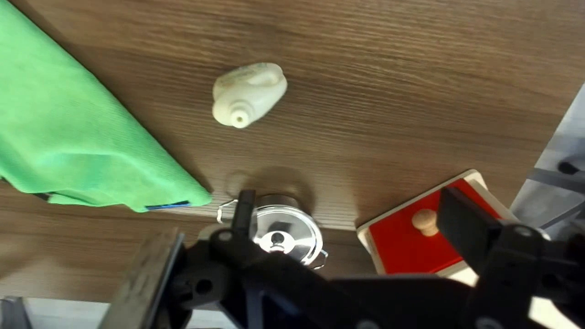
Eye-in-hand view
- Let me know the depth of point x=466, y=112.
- Around 33.3 cm.
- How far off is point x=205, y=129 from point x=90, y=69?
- Around 11.5 cm.
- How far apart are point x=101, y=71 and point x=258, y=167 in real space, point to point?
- Around 17.3 cm.
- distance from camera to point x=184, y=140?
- Around 34.2 cm.
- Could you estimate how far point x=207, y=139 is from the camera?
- Around 34.1 cm.
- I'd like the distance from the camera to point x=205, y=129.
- Around 33.6 cm.
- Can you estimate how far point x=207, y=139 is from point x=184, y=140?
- Around 2.4 cm.
